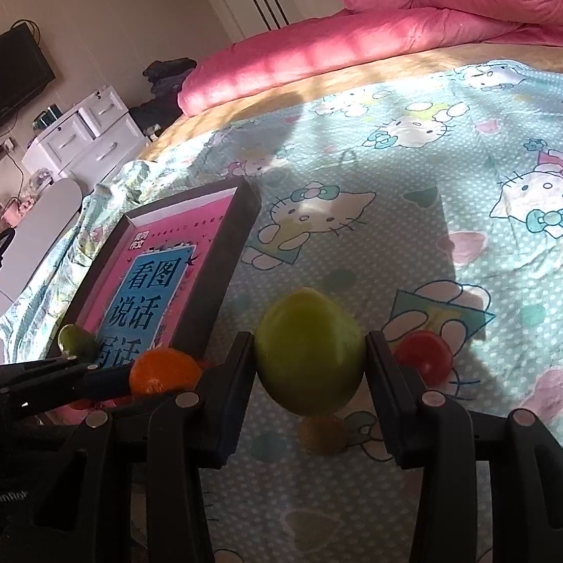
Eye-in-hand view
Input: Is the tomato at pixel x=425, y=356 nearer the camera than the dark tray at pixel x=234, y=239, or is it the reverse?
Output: the tomato
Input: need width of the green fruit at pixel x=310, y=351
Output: 4 centimetres
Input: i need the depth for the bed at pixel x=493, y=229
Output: 20 centimetres
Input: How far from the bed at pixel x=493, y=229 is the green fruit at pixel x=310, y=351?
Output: 17 centimetres
